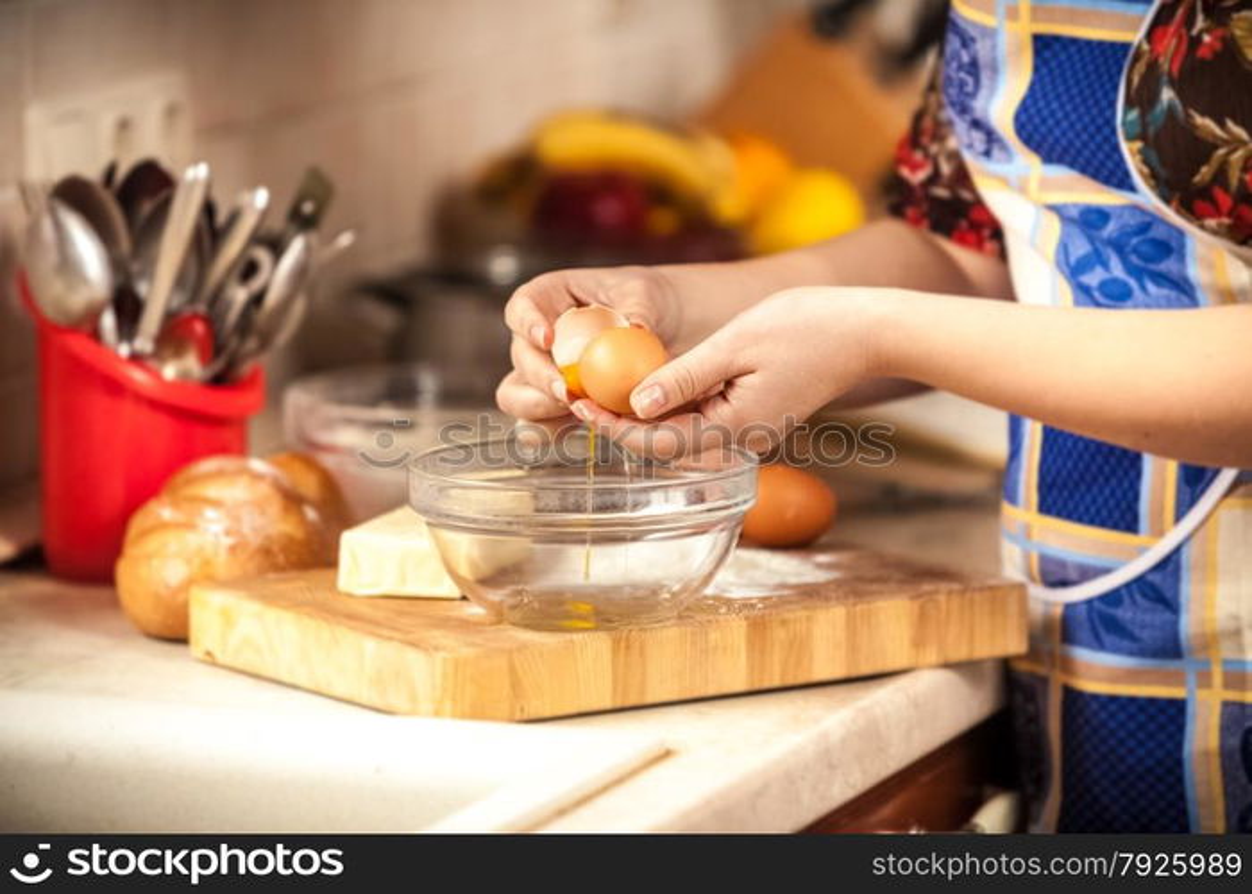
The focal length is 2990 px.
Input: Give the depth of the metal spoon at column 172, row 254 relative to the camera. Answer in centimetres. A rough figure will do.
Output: About 171 cm.
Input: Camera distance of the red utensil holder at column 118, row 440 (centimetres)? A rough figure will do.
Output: About 175 cm.
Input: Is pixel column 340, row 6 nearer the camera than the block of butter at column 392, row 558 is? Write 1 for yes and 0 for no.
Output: 0
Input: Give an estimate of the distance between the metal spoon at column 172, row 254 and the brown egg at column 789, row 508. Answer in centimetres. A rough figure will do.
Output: About 38 cm.
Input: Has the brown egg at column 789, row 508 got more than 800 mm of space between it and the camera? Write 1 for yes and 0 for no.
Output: 1
